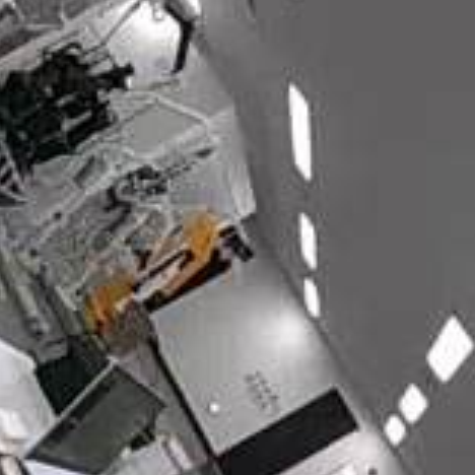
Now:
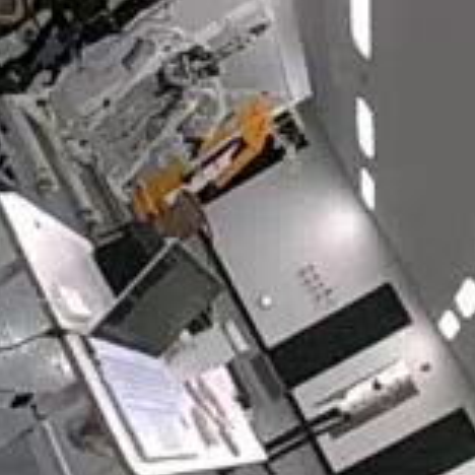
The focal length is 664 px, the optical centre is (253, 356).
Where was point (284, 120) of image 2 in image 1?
[230, 234]
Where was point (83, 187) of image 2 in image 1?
[32, 296]
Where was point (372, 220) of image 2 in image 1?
[317, 328]
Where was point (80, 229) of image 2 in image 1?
[25, 342]
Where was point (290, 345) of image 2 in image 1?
[238, 452]
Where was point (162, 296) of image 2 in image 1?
[103, 416]
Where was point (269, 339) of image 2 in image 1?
[217, 446]
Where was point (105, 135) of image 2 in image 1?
[56, 246]
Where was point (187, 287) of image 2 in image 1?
[129, 405]
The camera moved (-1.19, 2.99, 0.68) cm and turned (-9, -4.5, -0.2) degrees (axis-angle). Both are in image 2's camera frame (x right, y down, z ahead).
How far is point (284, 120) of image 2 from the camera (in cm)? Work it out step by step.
Same point in image 1: (230, 234)
Lens distortion: small
With the camera's turn undone = (230, 234) rotated by (9, 4.5, 0.2) degrees = (283, 122)
Parallax in y = 122 − 120 = 2 px, too small to triangulate
Depth by eye ≈ 745.5 cm
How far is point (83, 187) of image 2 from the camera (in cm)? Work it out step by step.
Same point in image 1: (32, 296)
Lens distortion: small
With the camera's turn undone = (32, 296) rotated by (9, 4.5, 0.2) degrees = (84, 190)
Parallax in y = 190 − 187 = 3 px, too small to triangulate
Depth by eye ≈ 476.8 cm
